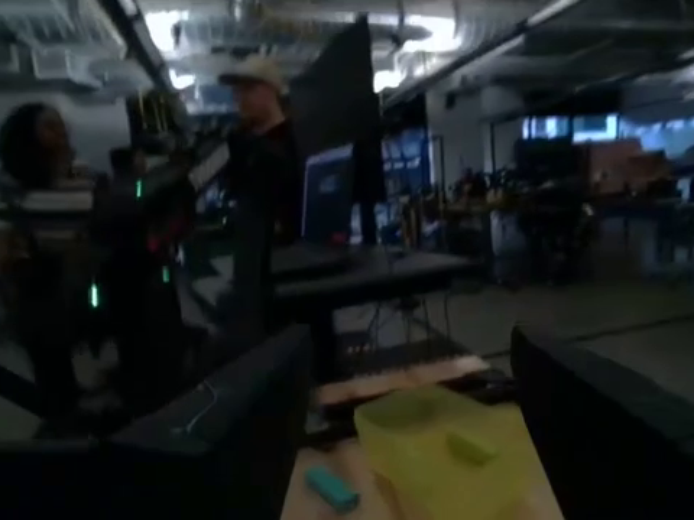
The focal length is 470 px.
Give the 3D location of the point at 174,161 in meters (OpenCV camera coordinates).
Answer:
(-0.165, -0.095, 0.457)

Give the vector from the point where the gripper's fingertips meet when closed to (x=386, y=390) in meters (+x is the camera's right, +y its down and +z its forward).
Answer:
(0.048, 0.191, 0.642)

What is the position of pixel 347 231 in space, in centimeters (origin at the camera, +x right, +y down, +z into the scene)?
(0.3, -6.2, 103.2)

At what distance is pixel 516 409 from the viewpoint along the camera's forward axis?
0.656 m

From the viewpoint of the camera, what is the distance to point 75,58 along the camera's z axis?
4.530m

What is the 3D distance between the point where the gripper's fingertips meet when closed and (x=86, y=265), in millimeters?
335

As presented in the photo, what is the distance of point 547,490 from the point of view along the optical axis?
486 millimetres

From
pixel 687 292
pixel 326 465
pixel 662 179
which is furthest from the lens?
pixel 662 179

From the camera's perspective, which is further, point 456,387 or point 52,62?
point 52,62

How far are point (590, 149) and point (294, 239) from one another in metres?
4.424

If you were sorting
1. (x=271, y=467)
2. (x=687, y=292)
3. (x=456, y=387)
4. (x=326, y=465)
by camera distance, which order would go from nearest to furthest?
1. (x=271, y=467)
2. (x=326, y=465)
3. (x=456, y=387)
4. (x=687, y=292)

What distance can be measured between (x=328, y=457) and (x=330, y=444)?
1.18 inches

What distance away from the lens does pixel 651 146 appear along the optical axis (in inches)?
180.97

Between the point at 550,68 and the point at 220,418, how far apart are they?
576.1cm

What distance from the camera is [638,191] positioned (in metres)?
4.577

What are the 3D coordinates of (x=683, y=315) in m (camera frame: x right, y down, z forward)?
(2.542, 0.421, 3.398)

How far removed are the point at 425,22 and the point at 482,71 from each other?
0.921 metres

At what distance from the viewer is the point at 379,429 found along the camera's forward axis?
521mm

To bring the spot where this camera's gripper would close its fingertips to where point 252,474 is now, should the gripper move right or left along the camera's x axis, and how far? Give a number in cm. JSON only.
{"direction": "left", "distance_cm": 3.0}

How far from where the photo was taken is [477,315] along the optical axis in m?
3.830

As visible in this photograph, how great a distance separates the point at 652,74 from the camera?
477.0 centimetres

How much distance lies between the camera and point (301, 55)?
16.010 ft

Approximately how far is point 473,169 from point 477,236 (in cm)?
72.8

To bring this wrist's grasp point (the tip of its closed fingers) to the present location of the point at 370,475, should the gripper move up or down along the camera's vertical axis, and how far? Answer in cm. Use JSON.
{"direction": "down", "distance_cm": 23.2}

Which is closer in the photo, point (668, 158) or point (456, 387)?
point (456, 387)

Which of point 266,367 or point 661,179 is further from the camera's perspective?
point 661,179

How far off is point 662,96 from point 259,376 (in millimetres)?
6001
